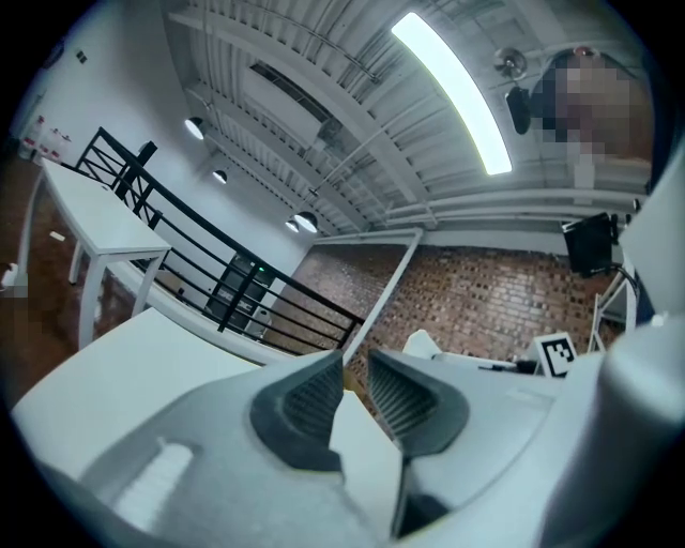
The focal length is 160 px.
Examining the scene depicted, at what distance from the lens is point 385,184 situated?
226.6 centimetres

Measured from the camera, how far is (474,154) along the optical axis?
1.118 m

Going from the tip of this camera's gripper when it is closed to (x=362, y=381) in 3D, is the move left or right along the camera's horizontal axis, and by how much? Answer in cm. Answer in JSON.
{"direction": "right", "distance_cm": 16.6}

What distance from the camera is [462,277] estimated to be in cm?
145.6

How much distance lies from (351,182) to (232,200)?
409.9 centimetres

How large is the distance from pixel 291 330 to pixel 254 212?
3.851 metres

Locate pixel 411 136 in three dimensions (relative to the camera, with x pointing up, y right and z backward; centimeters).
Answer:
(147.7, 69.6, -136.1)

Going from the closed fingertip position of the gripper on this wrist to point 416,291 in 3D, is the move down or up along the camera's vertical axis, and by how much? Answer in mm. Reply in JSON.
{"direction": "down", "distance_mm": 160}

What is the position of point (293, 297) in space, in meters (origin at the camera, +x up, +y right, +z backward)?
(-0.676, -1.515, -4.473)

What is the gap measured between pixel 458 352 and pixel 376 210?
2.610m

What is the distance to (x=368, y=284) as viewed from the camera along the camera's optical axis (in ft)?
8.294

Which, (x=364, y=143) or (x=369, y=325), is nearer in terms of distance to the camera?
(x=364, y=143)

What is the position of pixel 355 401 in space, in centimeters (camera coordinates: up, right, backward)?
(-49.3, 3.5, -52.3)

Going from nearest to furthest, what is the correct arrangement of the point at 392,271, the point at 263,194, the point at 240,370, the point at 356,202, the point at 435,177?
the point at 240,370
the point at 435,177
the point at 392,271
the point at 356,202
the point at 263,194

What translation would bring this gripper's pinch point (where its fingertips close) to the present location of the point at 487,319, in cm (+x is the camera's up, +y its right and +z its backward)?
(-33.7, 118.1, -97.6)

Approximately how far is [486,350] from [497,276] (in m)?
0.684

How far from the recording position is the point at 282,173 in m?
3.586

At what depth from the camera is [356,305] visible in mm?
2442

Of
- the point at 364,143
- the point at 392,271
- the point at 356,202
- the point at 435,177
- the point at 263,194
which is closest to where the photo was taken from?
the point at 364,143

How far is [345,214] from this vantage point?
3.269 metres

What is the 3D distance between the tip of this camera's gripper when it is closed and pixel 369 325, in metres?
1.853

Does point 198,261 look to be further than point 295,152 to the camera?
Yes

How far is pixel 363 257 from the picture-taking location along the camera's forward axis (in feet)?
10.094

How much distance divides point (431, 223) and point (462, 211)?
23.84 inches

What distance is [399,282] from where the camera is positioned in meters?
2.076

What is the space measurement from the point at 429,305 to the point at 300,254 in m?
4.717
